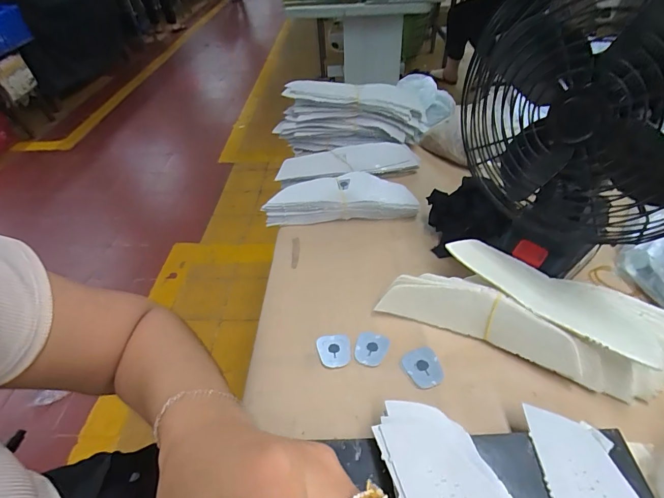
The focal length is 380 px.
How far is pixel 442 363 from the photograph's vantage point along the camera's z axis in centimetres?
36.1

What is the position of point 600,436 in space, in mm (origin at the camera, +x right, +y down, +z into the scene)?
(204, 143, 286)

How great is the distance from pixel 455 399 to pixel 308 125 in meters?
0.465

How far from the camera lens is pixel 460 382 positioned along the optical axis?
350 millimetres

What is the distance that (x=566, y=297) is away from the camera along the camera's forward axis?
14.06 inches

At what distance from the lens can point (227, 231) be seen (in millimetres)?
1676

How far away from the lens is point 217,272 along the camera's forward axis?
149.6 cm

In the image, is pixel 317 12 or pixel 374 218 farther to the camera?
pixel 317 12

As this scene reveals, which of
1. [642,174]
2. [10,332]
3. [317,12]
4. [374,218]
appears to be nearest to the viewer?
[10,332]

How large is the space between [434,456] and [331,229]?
1.037 feet

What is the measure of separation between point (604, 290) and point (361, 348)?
24.1 centimetres

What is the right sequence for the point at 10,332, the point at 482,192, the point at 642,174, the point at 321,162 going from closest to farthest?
the point at 10,332
the point at 642,174
the point at 482,192
the point at 321,162

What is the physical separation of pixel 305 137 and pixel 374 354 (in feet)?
1.311

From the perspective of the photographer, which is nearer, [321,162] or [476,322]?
[476,322]

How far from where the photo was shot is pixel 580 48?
10.21 inches

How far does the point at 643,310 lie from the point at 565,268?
7.2 centimetres

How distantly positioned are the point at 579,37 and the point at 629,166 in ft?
0.402

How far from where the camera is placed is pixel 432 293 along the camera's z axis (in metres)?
0.378

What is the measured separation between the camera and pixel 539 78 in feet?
0.950

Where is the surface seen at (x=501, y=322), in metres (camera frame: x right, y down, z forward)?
(0.163, 0.071, 0.361)

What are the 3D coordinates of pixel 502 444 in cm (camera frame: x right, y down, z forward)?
(13.1, 15.1, 28.9)

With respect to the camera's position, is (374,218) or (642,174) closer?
(642,174)

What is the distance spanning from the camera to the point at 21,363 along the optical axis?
23.0cm
